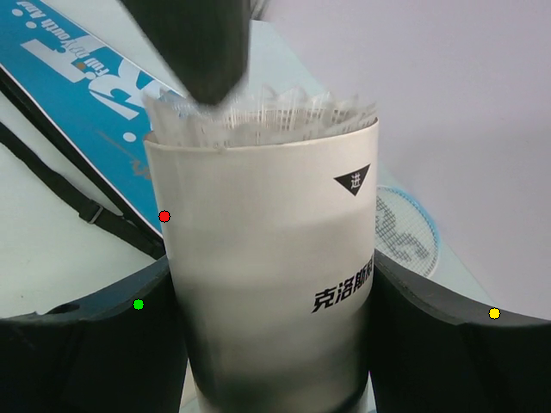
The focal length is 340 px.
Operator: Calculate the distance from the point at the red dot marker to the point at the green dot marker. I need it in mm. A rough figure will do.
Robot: 22 millimetres
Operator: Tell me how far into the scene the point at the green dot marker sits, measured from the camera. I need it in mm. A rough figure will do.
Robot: 80 millimetres
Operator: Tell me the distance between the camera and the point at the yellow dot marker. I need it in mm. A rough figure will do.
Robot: 71 millimetres
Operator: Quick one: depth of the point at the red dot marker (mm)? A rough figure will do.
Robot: 84 millimetres
